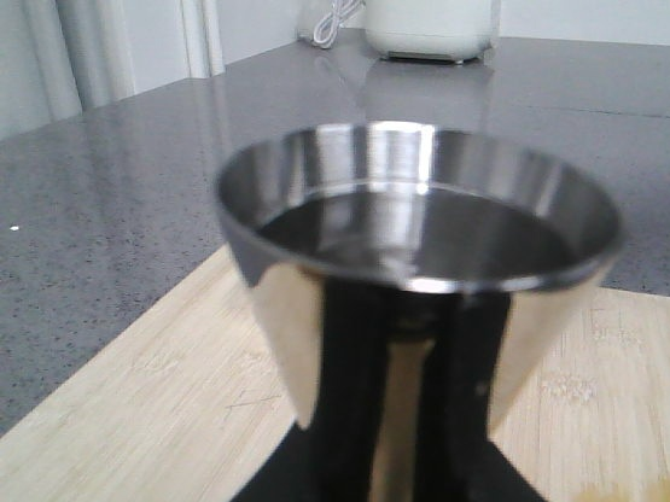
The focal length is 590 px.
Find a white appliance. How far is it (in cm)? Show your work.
Location: (452, 30)
Endpoints: (366, 31), (497, 31)
Apparent span = 497 - 366 = 131 px
Real span ≈ 20.9 cm
Distance = focal length * real span / apparent span = 590 * 20.9 / 131 = 94.1 cm
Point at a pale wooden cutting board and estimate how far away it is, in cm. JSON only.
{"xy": [640, 425], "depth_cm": 21.4}
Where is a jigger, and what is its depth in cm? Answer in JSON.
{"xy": [417, 260], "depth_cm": 11.4}
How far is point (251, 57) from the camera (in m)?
0.963
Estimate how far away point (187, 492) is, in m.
0.185
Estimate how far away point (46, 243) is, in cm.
37.5
